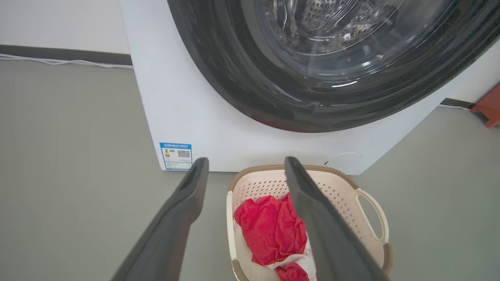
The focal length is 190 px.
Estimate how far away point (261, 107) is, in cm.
32.4
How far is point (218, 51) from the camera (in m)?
0.258
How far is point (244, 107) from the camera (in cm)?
31.8
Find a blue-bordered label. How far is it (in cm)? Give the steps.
Position in the image: (175, 155)
Edges: (163, 156), (191, 156)
Apparent span = 191 - 163 = 28 px
True span ~ 6.8 cm
Distance = focal length * true span / apparent span = 190 * 6.8 / 28 = 46.1 cm
